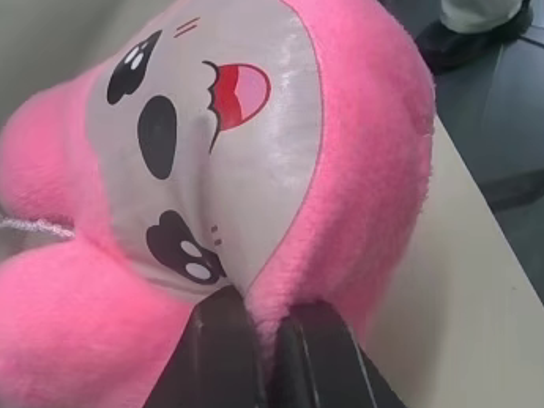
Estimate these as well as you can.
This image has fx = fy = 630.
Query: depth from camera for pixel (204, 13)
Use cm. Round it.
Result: 11 cm
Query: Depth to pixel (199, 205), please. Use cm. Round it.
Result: 10 cm
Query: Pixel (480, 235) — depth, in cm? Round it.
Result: 15 cm
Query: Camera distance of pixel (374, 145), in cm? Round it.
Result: 9 cm
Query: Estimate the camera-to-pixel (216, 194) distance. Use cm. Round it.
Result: 9 cm
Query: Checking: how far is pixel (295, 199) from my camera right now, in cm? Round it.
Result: 8 cm
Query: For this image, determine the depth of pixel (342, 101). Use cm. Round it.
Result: 9 cm
